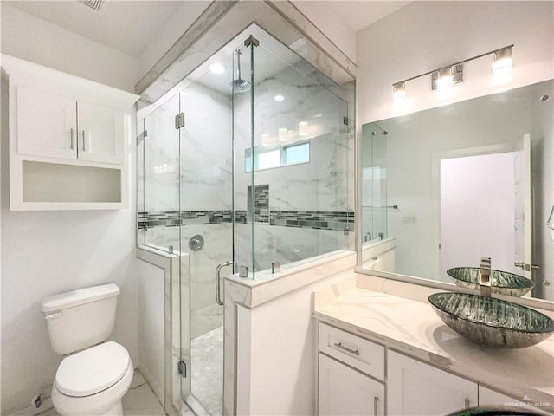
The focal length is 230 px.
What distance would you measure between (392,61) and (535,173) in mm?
1081

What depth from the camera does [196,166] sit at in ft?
7.82

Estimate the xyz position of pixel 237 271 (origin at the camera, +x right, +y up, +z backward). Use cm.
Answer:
(-21, -34, -125)

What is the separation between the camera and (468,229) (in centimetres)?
139

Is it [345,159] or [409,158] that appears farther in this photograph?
[345,159]

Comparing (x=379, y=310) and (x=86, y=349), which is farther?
(x=86, y=349)

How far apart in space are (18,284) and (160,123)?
1.53 meters

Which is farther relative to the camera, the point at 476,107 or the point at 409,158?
the point at 409,158

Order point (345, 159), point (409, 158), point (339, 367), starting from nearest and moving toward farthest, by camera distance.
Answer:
point (339, 367)
point (409, 158)
point (345, 159)

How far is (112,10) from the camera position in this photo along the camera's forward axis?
158 centimetres

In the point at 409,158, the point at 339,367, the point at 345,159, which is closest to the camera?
the point at 339,367

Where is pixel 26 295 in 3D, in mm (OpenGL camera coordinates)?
(-1713, -595, -1605)

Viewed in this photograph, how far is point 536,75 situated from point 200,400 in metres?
2.84

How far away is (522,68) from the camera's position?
1201 millimetres

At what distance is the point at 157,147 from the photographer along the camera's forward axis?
2.12 m

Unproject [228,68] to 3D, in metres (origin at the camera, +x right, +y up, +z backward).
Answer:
(-0.33, 0.96, -1.62)

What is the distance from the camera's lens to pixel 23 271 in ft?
5.23

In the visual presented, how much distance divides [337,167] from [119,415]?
7.44ft

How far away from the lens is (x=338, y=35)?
163 cm

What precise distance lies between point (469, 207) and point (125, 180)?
2.40 metres

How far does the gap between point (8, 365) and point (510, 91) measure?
3.43 m

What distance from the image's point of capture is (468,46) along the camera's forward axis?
4.43ft

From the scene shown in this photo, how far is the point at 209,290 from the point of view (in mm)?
2383
